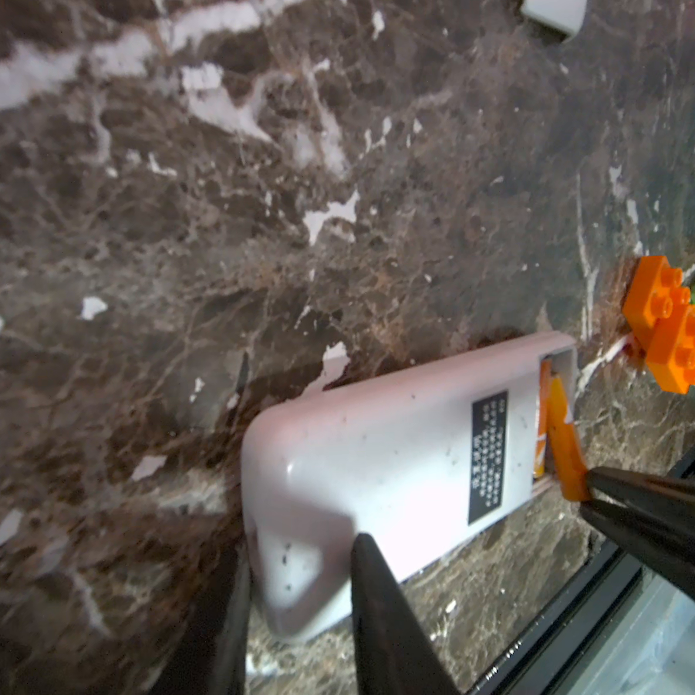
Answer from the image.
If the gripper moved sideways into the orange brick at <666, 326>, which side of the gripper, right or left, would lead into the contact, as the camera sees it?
right
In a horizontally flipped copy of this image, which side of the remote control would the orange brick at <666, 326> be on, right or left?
left
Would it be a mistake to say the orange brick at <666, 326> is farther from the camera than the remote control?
no
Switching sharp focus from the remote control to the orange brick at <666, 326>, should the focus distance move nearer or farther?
farther
